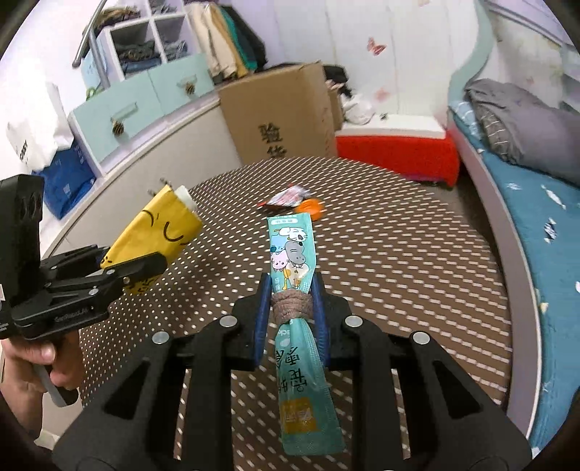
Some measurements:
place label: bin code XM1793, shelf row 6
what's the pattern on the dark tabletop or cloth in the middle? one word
Dotted

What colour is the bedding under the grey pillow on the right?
It's blue.

For this image, determine the depth of the spot at pixel (303,124).
Approximately 91.0 cm

farther from camera: the spot at pixel (411,95) or the spot at pixel (276,120)?
The spot at pixel (411,95)

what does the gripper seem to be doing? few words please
Picking up a long teal packet

Along the viewing direction, how far away is the teal snack sachet at (292,250)?
Approximately 12.7 cm

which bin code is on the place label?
Bin code XM1793

Would you say the red-white wrapper at (285,198) or the spot at pixel (333,76) is farther from the camera?
The spot at pixel (333,76)

